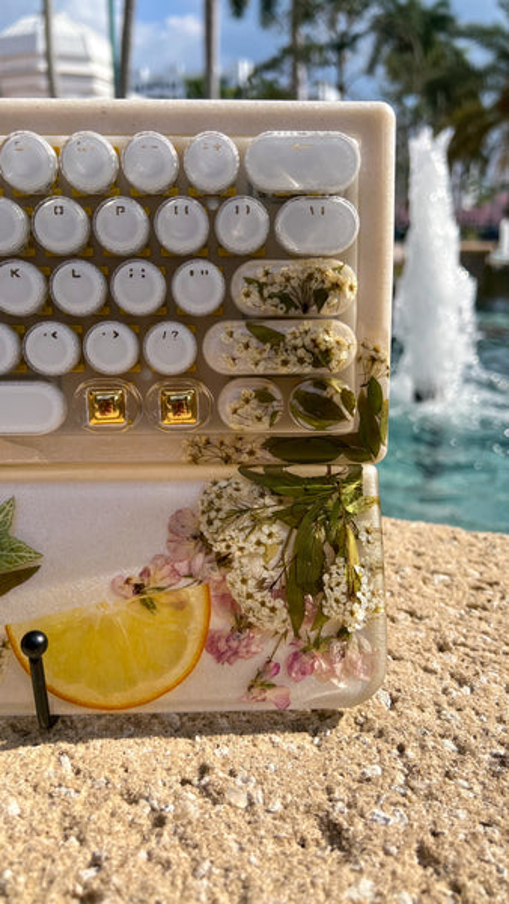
How big is the black metal pin at pixel (38, 677) along its longest side, in millimetres? Number only.
30
The yellow lemon slice at pixel (121, 647) length, in millimetres? Number only.
60
Estimate the camera's range to the flower arrangement in resin at pixel (277, 579). (Unit: millimetres) Number only.
361
distance from camera to the yellow lemon slice at pixel (121, 647), in millimetres? Number only.
361
What depth does the camera see the black metal pin at pixel (38, 677) at, in millimetres? Number only.
348
